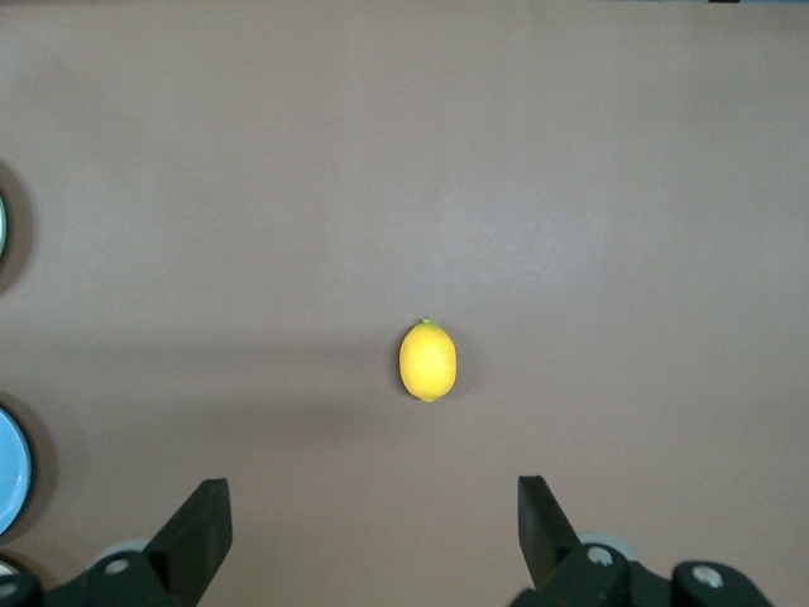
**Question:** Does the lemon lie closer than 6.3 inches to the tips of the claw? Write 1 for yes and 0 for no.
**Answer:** 0

